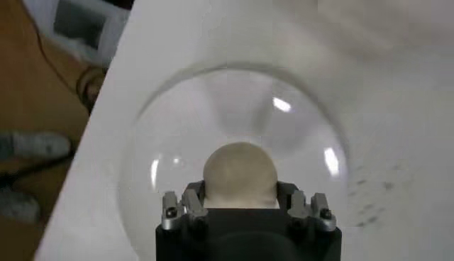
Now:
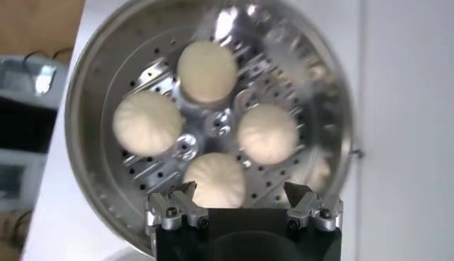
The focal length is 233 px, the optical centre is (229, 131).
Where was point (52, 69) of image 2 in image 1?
out of view
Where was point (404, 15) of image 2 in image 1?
out of view
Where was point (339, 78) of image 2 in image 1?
out of view
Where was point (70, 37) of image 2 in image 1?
out of view
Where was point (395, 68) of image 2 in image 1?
out of view
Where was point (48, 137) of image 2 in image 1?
out of view
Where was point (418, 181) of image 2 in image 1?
out of view
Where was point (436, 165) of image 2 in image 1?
out of view
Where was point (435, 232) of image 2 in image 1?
out of view
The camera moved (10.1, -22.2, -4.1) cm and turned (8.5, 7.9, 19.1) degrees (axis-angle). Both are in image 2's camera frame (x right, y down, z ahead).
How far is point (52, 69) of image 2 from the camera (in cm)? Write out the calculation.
Match in image 1: out of view, so can't triangulate
Depth ≈ 89.4 cm
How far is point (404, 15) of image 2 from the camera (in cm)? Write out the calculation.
Match in image 1: out of view, so can't triangulate
Depth ≈ 53.8 cm
